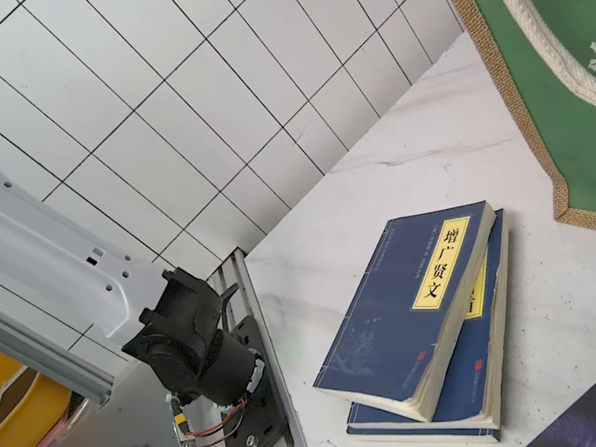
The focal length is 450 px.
Operator: Depth reading at pixel (36, 46)? No need to be exact. Answer in a sentence.
Robot: Pixel (36, 46) is at a depth of 64 cm.
Operator: distance from camera to pixel (208, 224)? No need to be exact. Answer in a sentence.
Robot: The range from the camera to pixel (208, 224) is 79 cm.
Operator: How far away from the viewer does pixel (422, 407) sit? No need to be exact. Answer in a sentence.
Robot: In this image, the depth of pixel (422, 407) is roughly 31 cm.
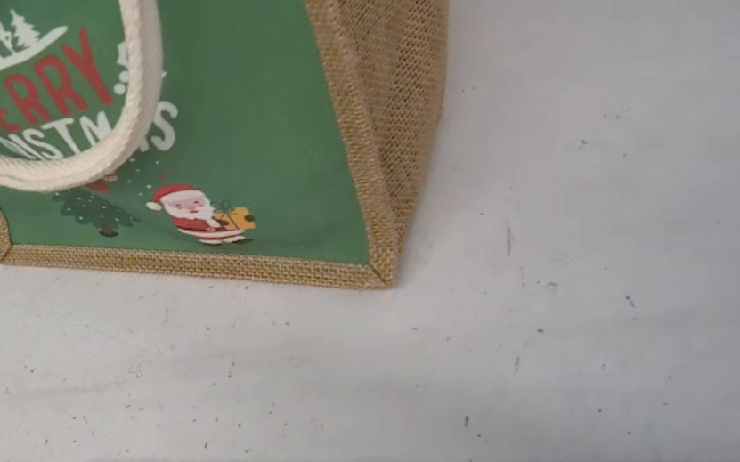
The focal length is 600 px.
Operator: Depth reading at pixel (104, 271)? No need to be exact. Answer in a sentence.
Robot: Pixel (104, 271) is at a depth of 34 cm.
Operator: distance from camera to pixel (291, 172)? No need to be exact. Answer in a sentence.
Robot: The range from the camera to pixel (291, 172) is 27 cm.
Operator: How far away from the viewer does pixel (181, 117) sit? No need to be exact. Answer in a sentence.
Robot: In this image, the depth of pixel (181, 117) is roughly 24 cm.
